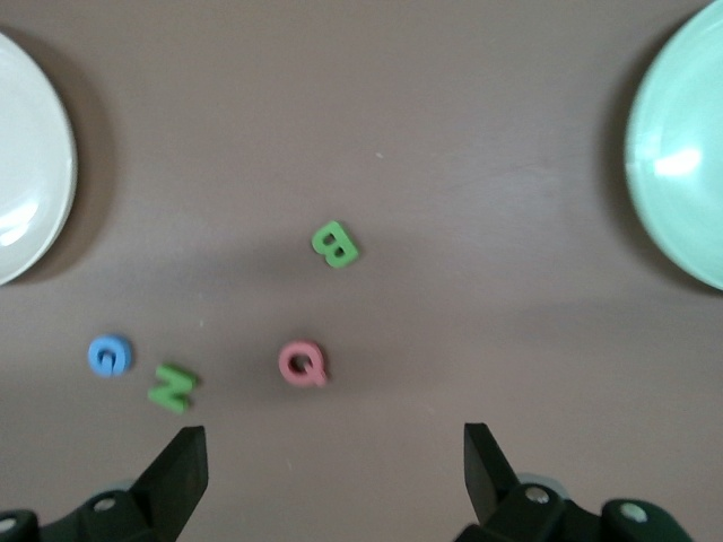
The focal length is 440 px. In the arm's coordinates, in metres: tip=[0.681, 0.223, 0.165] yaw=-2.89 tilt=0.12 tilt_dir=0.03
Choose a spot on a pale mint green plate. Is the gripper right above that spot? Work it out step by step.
Pale mint green plate: pixel (684, 158)
Where the gripper would land: (373, 332)
Error right in the picture ≈ 0.207 m
Error up in the picture ≈ 0.121 m
Picture right, in the arm's axes = (cos(yaw), sin(yaw)) = (cos(-2.89), sin(-2.89)) = (-0.969, -0.249)
Picture up, in the arm's axes = (-sin(yaw), cos(yaw)) = (0.249, -0.969)
Move = error right × picture right + error up × picture up = 0.207 × (-0.969, -0.249) + 0.121 × (0.249, -0.969) = (-0.170, -0.169) m
Target = tip + move = (0.681, 0.223) + (-0.170, -0.169) = (0.511, 0.054) m
Length of the move = √((-0.170)² + (-0.169)²) = 0.240 m
Lined up (within 0.02 m)? 0.240 ≥ 0.02, so no
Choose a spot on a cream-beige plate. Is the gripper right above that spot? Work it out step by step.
Cream-beige plate: pixel (28, 169)
Where the gripper would land: (373, 332)
Error right in the picture ≈ -0.264 m
Error up in the picture ≈ 0.125 m
Picture right, in the arm's axes = (cos(yaw), sin(yaw)) = (cos(-2.89), sin(-2.89)) = (-0.969, -0.249)
Picture up, in the arm's axes = (-sin(yaw), cos(yaw)) = (0.249, -0.969)
Move = error right × picture right + error up × picture up = -0.264 × (-0.969, -0.249) + 0.125 × (0.249, -0.969) = (0.287, -0.055) m
Target = tip + move = (0.681, 0.223) + (0.287, -0.055) = (0.968, 0.168) m
Length of the move = √(0.287² + (-0.055)²) = 0.292 m
Lined up (within 0.02 m)? 0.292 ≥ 0.02, so no
